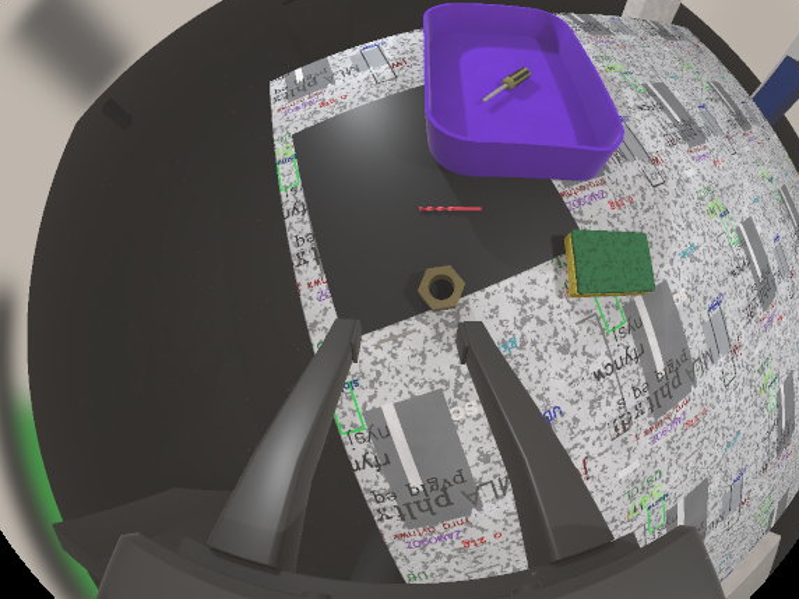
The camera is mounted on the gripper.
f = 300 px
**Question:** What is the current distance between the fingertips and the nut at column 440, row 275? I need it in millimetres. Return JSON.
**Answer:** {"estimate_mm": 158}

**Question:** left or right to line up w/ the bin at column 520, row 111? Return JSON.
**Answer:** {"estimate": "right"}

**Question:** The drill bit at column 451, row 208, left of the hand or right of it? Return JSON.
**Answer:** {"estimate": "right"}

